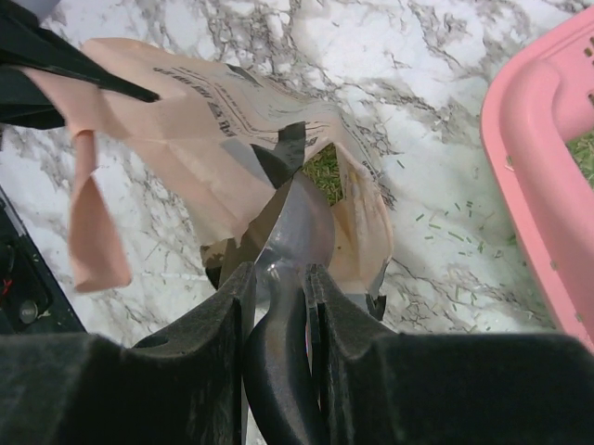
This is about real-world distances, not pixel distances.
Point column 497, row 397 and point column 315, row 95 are 15.7 in apart.
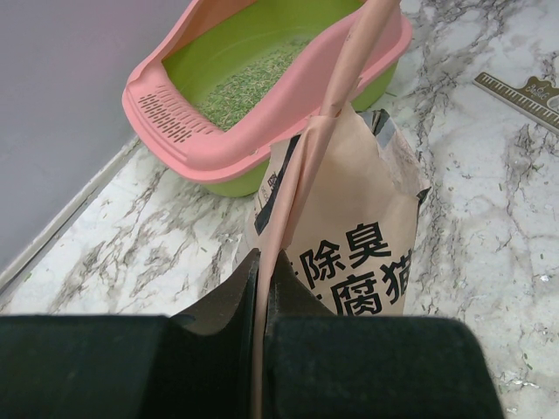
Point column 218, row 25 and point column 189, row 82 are 3.9 in apart.
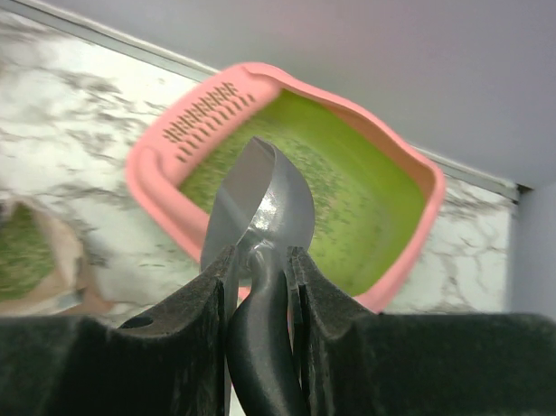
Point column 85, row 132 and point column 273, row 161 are 17.6 in apart.
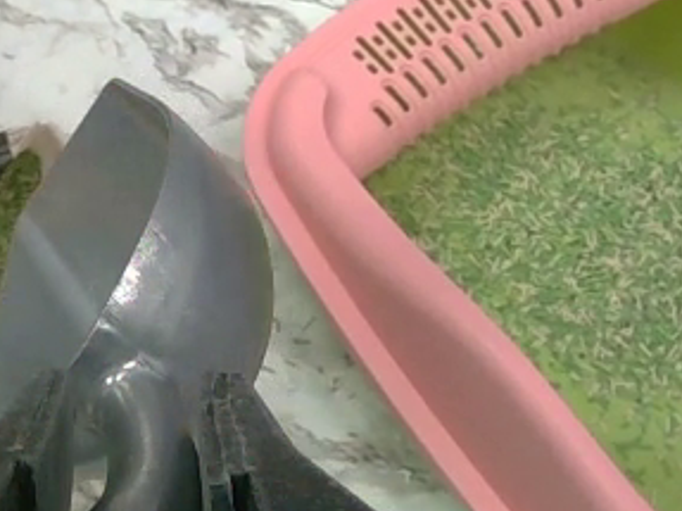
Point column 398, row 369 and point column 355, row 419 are 3.3 in apart.
